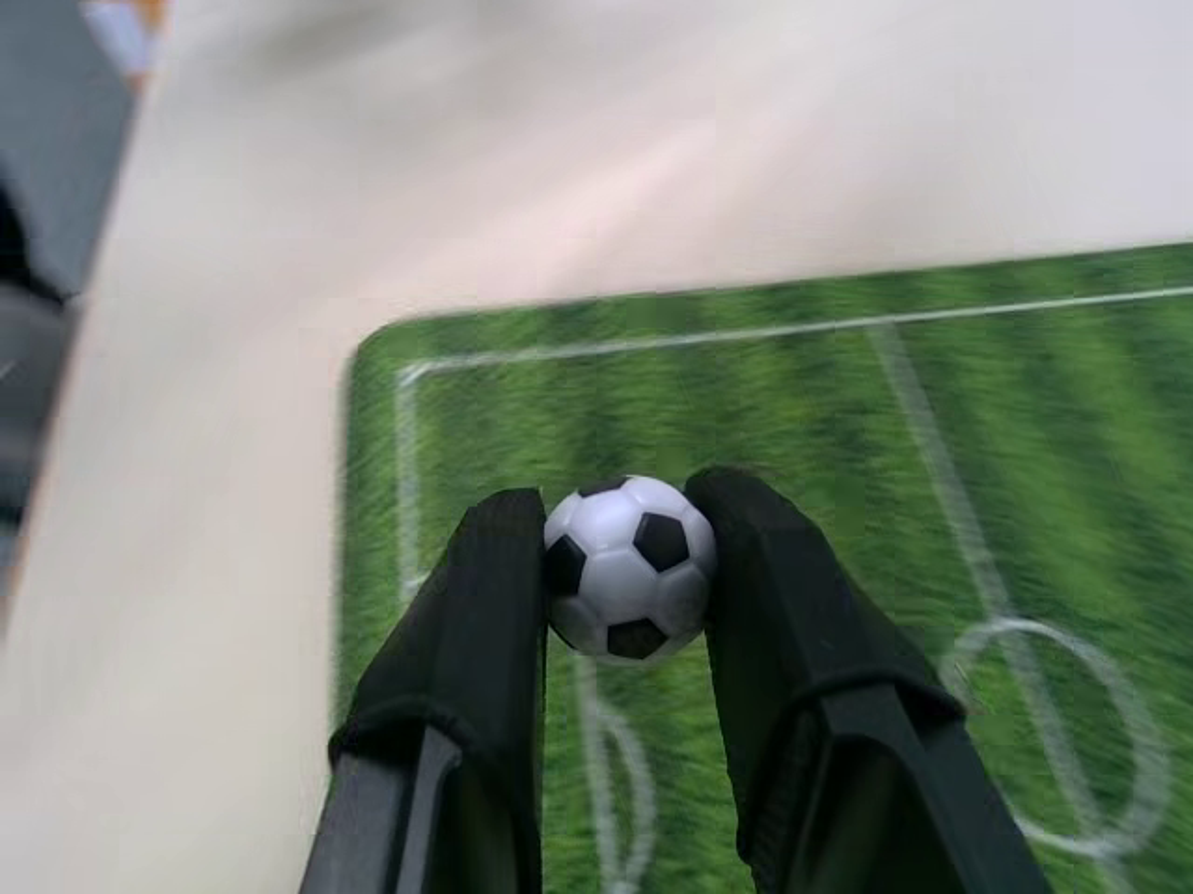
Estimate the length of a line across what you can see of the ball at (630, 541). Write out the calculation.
Real size ≈ 2.2 cm
Endpoints: (630, 475), (630, 663)
Size in the image = 663 - 475 = 188 px
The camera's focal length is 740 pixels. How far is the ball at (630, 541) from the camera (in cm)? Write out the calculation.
Depth = focal length × real size / size in the image = 740 × 2.2 / 188 = 8.7 cm
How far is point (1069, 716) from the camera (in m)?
0.128
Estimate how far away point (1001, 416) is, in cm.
15.9
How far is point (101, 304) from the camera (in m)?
0.170
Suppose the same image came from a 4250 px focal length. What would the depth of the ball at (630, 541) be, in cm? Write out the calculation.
Depth = focal length × real size / size in the image = 4250 × 2.2 / 188 = 49.7 cm
